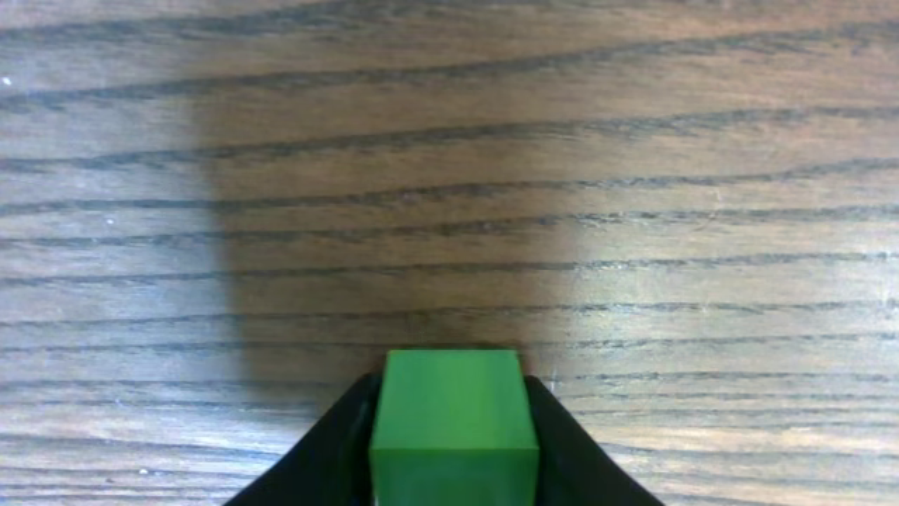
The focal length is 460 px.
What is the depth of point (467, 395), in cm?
8.2
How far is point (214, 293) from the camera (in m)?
0.092
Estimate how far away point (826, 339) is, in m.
0.096
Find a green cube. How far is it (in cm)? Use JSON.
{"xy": [454, 440], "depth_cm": 7.4}
